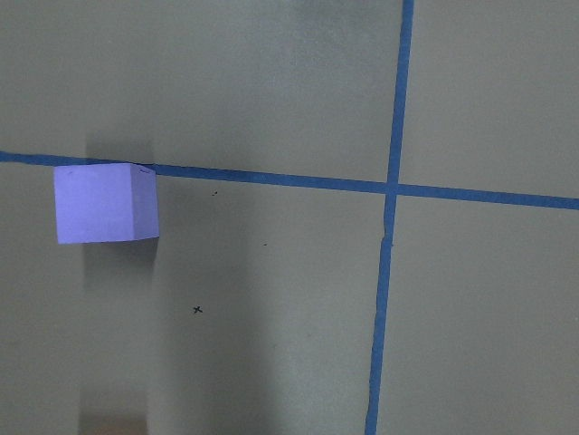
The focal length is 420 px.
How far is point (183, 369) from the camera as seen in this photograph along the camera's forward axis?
38.4cm

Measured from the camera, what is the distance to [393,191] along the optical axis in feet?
1.252

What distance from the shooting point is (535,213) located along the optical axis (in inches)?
15.03

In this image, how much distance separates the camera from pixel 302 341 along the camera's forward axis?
384mm

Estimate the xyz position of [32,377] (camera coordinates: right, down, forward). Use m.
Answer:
(-0.239, 0.149, 0.385)

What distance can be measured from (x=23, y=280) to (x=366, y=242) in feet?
1.041

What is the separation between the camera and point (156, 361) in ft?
1.260

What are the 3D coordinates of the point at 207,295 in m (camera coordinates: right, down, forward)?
(-0.076, 0.073, 0.383)

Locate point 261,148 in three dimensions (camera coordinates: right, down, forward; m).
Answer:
(-0.026, -0.062, 0.381)

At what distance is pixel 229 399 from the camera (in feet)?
1.261

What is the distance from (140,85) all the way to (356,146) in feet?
0.671

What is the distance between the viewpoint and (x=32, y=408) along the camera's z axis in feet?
1.263

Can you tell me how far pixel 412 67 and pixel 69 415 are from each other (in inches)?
17.65

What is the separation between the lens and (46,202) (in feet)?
1.254

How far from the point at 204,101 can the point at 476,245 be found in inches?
11.02

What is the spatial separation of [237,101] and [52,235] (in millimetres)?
209

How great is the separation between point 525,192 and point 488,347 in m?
0.146

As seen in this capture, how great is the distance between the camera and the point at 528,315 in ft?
1.258
